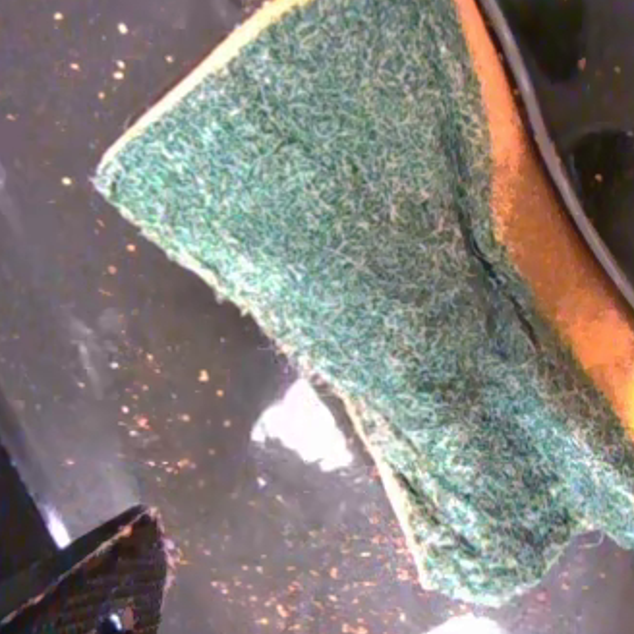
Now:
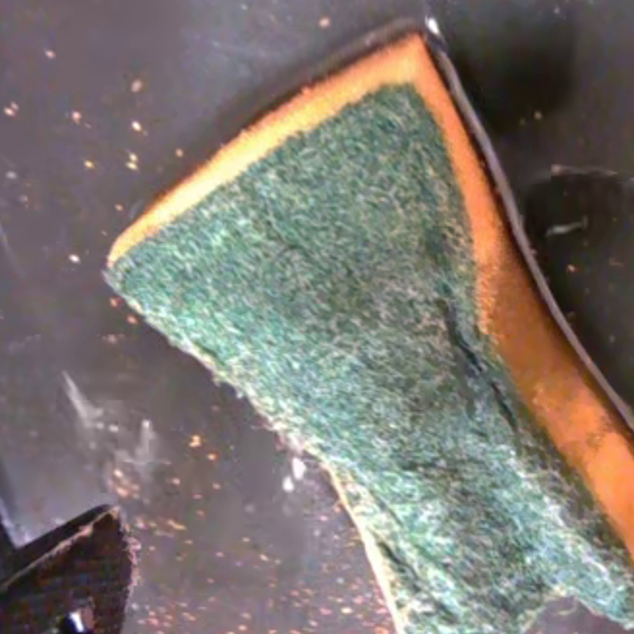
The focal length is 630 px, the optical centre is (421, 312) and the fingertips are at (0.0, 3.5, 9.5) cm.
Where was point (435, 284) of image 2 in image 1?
[449, 184]
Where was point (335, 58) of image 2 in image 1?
out of view
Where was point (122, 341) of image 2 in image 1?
[122, 271]
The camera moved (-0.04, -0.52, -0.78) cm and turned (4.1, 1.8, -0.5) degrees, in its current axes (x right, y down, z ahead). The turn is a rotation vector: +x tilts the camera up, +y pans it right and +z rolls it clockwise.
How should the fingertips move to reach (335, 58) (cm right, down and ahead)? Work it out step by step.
Same point in image 1: out of view, so can't triangulate
Depth ≈ 9.6 cm
Right of the camera = (x − centre x) × depth / focal length = (335 − 421) × 9.6 / 630 = -1.3 cm
Down from the camera = (y − centre y) × depth / focal length = (58 − 312) × 9.6 / 630 = -3.9 cm
From the fingertips = (right, down, depth) − fingertips = (-1.3, -3.9, 9.6) − (0.0, 3.5, 9.5) = (-1.3, -7.4, 0.1) cm
Would closing now pinch that exact spot? no
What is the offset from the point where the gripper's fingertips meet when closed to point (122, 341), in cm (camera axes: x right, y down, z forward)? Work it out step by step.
Same point in image 1: (122, 271)
Lens distortion: small
Without the rotation = (122, 271) rotated by (-4.1, -1.8, 0.5) degrees = (98, 313)
Disparity in y = 313 − 341 = -28 px
Pixels from centre = 313 − 312 = 1 px
Depth = (focal length × move down − pixels from centre × move ahead) / disparity = (630 × (-0.52) − 1 × (-0.78)) / (-28) = (-327.6 − (-0.78)) / (-28) = -326.82 / (-28) = 11.7 cm
Right of the camera = (x − centre x) × depth / focal length = (122 − 421) × 11.7 / 630 = -5.6 cm
Down from the camera = (y − centre y) × depth / focal length = (341 − 312) × 11.7 / 630 = 0.5 cm
From the fingertips = (right, down, depth) − fingertips = (-5.6, 0.5, 11.7) − (0.0, 3.5, 9.5) = (-5.6, -3.0, 2.2) cm
Would closing now pinch that exact spot? no
